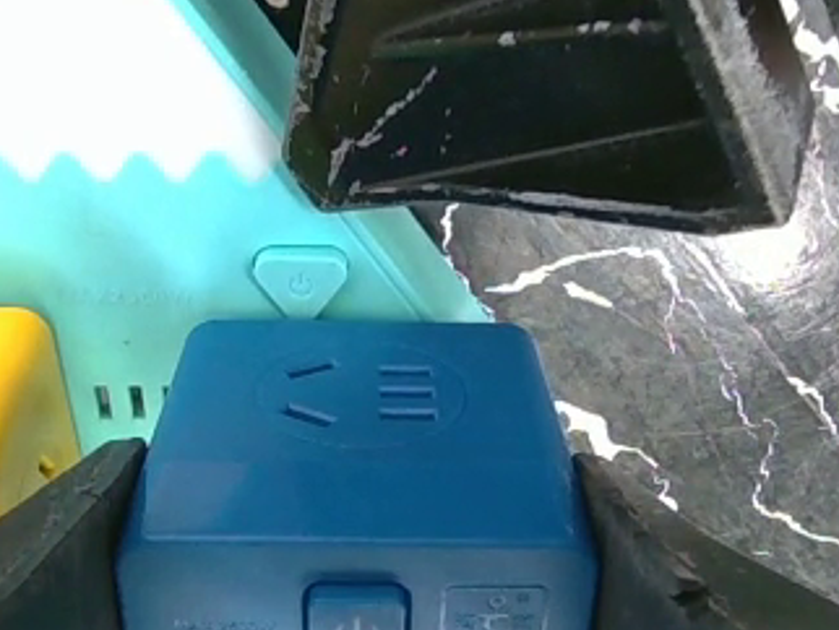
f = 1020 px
**Question:** For a person standing where the camera is and facing the same way, which hand, left or right, is nearer to the teal power strip?
**Answer:** left

**Question:** Left or right: which direction should I push the teal power strip to widen its gap from the photo's centre line?
**Answer:** left

